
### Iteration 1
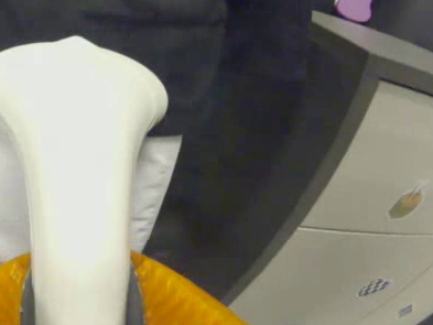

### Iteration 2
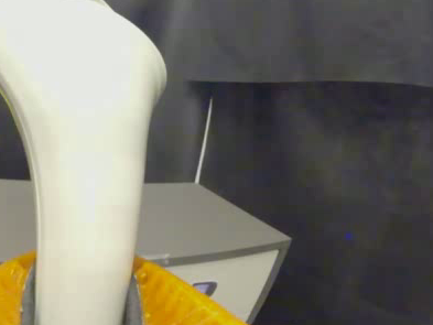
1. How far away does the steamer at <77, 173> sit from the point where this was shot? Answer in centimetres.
Roughly 11.9 centimetres
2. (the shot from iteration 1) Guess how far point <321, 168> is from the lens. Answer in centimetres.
Roughly 28.9 centimetres
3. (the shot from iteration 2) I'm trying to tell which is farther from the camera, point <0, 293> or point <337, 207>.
Point <337, 207>
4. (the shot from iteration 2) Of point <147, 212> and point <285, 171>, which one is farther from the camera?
Point <285, 171>
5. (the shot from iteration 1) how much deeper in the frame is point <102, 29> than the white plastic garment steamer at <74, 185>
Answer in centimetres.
Roughly 8.9 centimetres
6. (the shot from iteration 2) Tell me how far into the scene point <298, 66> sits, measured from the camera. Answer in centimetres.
Roughly 66.9 centimetres
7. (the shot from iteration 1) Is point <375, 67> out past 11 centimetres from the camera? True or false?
True
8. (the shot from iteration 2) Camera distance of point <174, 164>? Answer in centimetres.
Roughly 104.8 centimetres
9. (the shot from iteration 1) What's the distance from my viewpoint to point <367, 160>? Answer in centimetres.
Roughly 31.5 centimetres
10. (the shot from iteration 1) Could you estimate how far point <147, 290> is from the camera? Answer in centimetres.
Roughly 11.8 centimetres
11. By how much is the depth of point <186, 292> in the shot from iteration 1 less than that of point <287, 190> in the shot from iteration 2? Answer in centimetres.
68.3 centimetres
